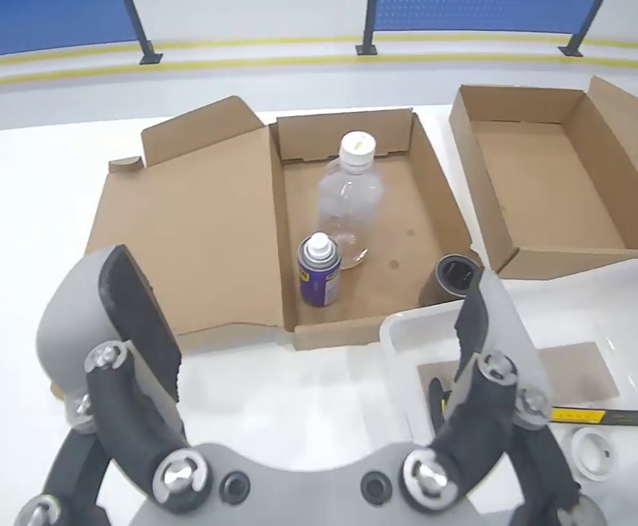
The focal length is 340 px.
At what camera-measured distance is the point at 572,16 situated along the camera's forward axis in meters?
2.115

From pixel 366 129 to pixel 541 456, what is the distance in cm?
49.0

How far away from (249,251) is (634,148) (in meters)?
0.575

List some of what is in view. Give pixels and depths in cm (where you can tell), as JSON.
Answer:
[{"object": "corrugated cardboard box", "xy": [348, 126]}, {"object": "black cylinder", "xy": [451, 278], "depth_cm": 36.0}, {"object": "blue-labelled spray can", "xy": [322, 275], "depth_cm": 33.9}, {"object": "clear plastic bottle", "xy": [348, 202]}]

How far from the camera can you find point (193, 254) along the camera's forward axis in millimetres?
403

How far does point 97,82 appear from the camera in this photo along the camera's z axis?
207.4 cm

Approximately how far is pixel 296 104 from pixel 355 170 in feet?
6.050

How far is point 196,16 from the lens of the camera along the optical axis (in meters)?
2.024

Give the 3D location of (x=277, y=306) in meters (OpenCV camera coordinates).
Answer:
(-0.041, 0.044, 0.340)

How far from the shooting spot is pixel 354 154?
28.6cm

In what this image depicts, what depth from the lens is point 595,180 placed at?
0.512 meters

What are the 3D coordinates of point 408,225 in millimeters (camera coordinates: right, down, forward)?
(124, -52, 471)

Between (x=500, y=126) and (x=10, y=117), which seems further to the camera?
(x=10, y=117)

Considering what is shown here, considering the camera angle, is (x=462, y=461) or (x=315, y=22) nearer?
(x=462, y=461)

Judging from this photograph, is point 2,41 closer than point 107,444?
No

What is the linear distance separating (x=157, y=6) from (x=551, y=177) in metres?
2.471

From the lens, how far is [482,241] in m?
0.460

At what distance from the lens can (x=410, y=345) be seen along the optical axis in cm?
38.2
